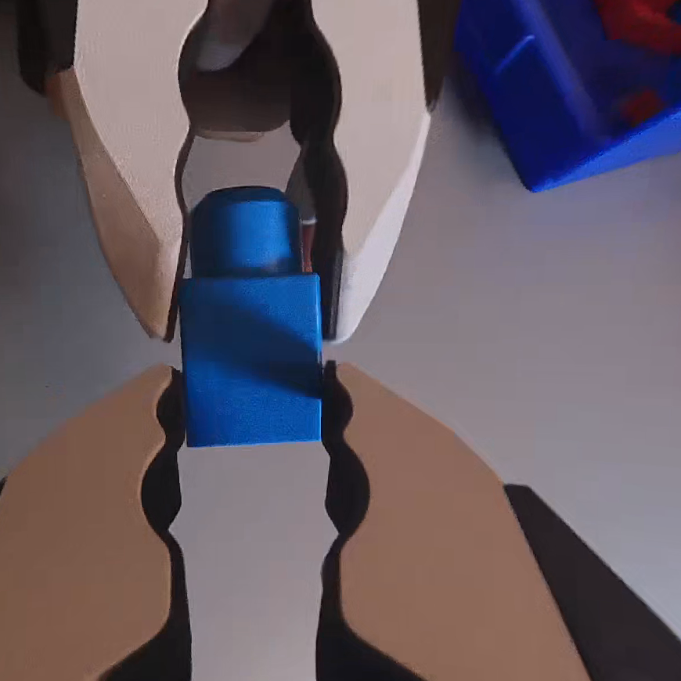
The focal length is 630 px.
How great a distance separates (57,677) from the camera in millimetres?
59

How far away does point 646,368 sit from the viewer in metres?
0.359

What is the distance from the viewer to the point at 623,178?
0.408 metres

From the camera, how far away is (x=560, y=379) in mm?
324

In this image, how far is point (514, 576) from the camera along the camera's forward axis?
0.261 feet

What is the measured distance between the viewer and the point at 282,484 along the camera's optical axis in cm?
23.1

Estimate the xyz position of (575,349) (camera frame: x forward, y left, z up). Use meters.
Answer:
(0.337, -0.115, -0.008)

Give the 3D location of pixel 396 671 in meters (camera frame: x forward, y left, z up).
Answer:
(0.065, -0.006, -0.036)

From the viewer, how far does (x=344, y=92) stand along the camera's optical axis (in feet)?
0.492

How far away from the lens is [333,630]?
0.229 ft

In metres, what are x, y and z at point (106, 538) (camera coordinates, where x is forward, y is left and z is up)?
(0.078, 0.031, -0.027)

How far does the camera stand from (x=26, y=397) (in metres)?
0.196
